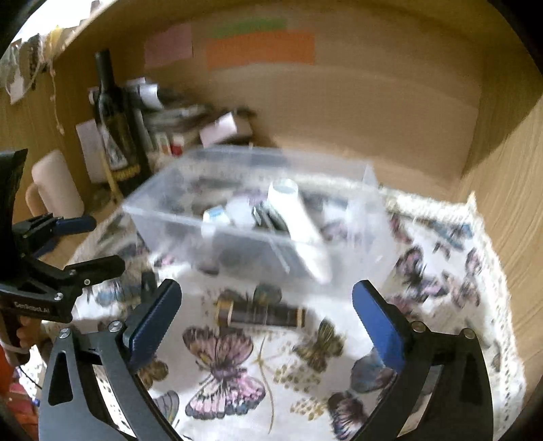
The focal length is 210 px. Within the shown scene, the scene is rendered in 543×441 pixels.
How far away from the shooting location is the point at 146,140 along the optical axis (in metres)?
0.310

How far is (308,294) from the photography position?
18.7cm

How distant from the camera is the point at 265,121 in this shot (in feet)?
1.184

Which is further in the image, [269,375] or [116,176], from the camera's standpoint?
[116,176]

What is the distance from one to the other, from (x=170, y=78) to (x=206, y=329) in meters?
0.477

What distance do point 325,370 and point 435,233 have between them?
0.831 feet

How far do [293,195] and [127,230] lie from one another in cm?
24.3

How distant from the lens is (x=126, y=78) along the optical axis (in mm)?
351

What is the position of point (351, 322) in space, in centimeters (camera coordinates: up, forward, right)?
(-8.8, 16.5, 7.7)

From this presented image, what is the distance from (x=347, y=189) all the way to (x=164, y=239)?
0.269m

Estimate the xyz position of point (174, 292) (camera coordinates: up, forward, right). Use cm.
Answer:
(-3.5, 9.9, -4.8)

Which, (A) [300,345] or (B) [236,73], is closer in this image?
(A) [300,345]

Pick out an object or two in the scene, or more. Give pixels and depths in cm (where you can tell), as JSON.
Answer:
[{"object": "small white adapter", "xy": [215, 217]}, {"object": "dark wine bottle", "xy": [115, 129], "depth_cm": 24.6}, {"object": "clear plastic box", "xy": [162, 217]}]

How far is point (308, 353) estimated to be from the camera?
0.147 metres

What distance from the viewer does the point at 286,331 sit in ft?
0.535

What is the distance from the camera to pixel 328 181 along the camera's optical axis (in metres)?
0.319

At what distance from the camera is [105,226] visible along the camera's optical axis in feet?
0.888

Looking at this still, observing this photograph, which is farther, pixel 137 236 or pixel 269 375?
pixel 137 236
